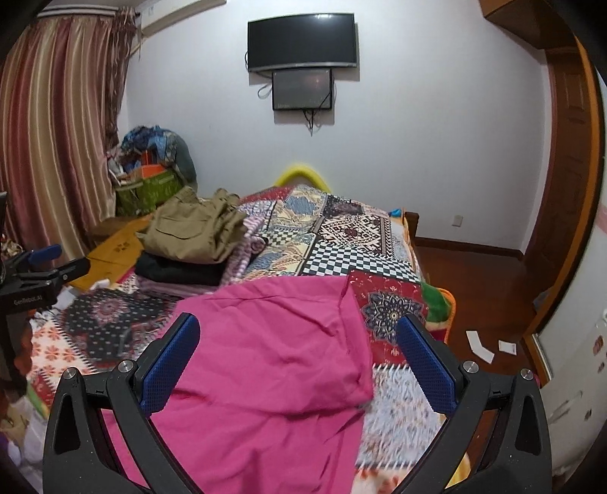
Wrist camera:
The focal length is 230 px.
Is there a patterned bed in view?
Yes
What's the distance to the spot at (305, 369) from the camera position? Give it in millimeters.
I'd estimate 280 millimetres.
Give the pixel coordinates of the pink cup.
The camera can't see the pink cup from here.
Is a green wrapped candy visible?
No
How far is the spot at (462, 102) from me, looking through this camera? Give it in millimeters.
It's about 1076 millimetres away.
